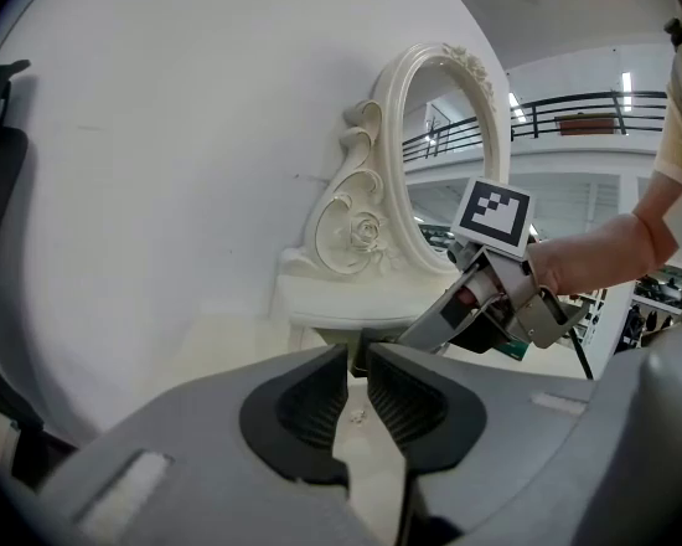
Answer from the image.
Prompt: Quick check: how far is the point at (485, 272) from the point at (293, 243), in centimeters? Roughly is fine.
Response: 28 centimeters

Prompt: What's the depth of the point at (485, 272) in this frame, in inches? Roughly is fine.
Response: 5 inches

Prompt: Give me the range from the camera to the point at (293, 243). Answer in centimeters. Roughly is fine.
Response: 31 centimeters

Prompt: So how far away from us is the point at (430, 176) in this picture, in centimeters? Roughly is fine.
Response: 321 centimeters

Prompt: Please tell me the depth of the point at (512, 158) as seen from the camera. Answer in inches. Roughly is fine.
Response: 68 inches

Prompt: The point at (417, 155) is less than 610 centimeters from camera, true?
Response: Yes

